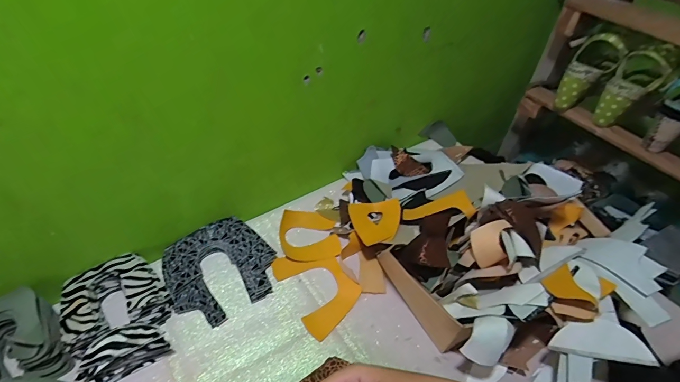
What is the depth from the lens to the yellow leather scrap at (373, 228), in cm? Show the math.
Edges: (349, 215), (401, 215)
Actual size across the view: about 9.6 cm
Size in pixels = 401 - 349 = 52 px
Focal length: about 370 px
Depth = focal length * actual size / size in pixels = 370 * 9.6 / 52 = 68.3 cm
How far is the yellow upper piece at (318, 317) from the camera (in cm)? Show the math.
Edges: (276, 258), (336, 326)
Actual size across the view: about 16.4 cm
Size in pixels = sqrt((336 - 276)^2 + (326 - 258)^2) = 91 px
Depth = focal length * actual size / size in pixels = 370 * 16.4 / 91 = 66.7 cm
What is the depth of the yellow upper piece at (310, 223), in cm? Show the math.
Edges: (279, 240), (340, 240)
Actual size across the view: about 12.0 cm
Size in pixels = 340 - 279 = 61 px
Depth = focal length * actual size / size in pixels = 370 * 12.0 / 61 = 72.8 cm
